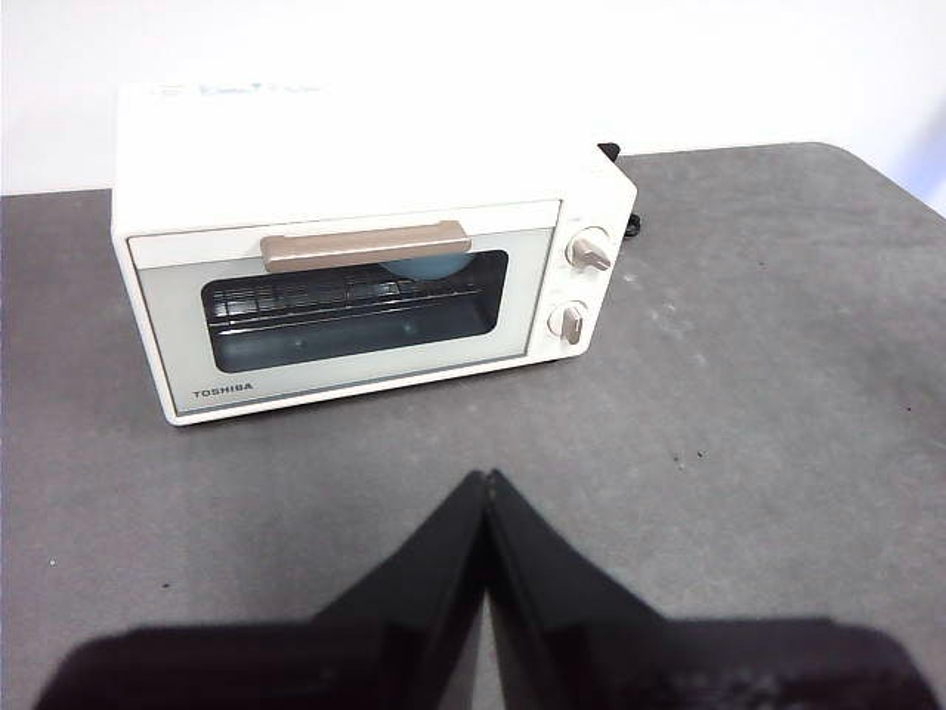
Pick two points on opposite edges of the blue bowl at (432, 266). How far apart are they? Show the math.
Real size ≈ 5.9 cm
Edge pixels: (392, 273), (469, 263)
Apparent size = sqrt((469 - 392)^2 + (273 - 263)^2) = 78 px
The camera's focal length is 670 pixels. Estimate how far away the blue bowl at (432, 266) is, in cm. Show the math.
Distance from the camera = focal length * real size / apparent size = 670 * 5.9 / 78 = 50.7 cm
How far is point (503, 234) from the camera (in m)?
0.488
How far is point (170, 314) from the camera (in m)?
0.441
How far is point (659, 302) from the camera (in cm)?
73.9
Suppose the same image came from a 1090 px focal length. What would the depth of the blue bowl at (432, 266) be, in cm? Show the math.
Distance from the camera = focal length * real size / apparent size = 1090 * 5.9 / 78 = 82.4 cm
